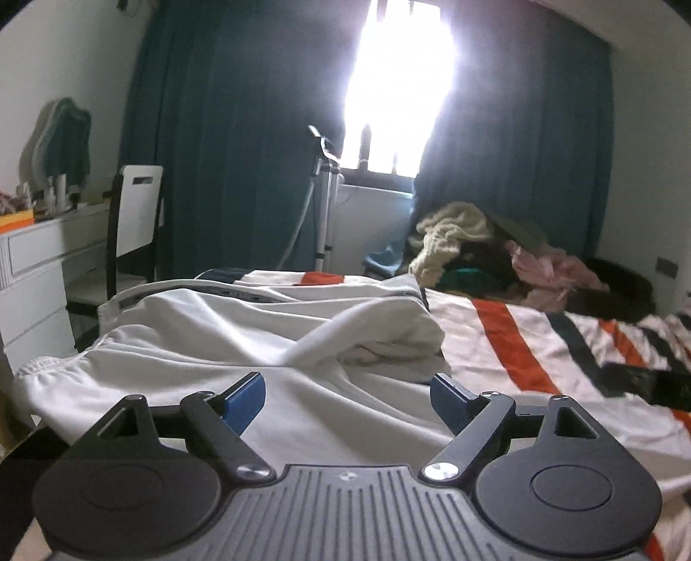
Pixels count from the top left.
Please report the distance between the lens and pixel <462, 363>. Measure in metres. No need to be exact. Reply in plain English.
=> Measured from the camera, pixel <462, 363> is 0.52 m away.
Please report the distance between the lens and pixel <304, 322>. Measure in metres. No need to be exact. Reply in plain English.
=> Measured from the camera, pixel <304, 322> is 0.48 m away.
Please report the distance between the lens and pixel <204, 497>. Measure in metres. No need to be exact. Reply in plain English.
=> Measured from the camera, pixel <204, 497> is 0.05 m away.
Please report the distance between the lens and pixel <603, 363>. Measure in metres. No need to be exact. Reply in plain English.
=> Measured from the camera, pixel <603, 363> is 0.56 m away.
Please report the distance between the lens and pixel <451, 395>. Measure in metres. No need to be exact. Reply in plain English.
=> Measured from the camera, pixel <451, 395> is 0.12 m away.
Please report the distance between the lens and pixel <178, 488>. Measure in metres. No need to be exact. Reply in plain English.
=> Measured from the camera, pixel <178, 488> is 0.05 m away.
